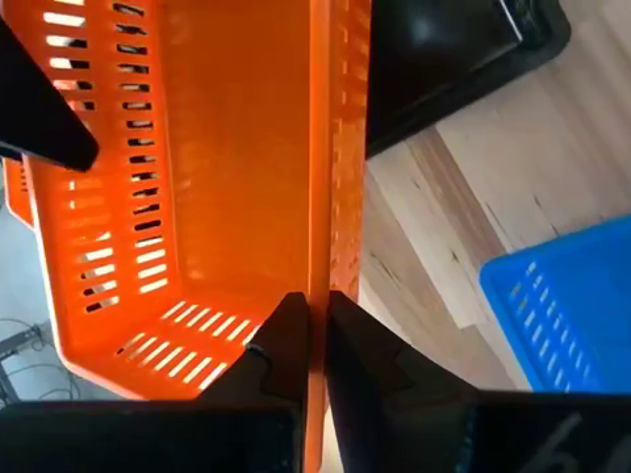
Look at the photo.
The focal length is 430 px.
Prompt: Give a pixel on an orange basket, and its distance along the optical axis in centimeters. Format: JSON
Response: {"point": [210, 172], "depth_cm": 17.4}

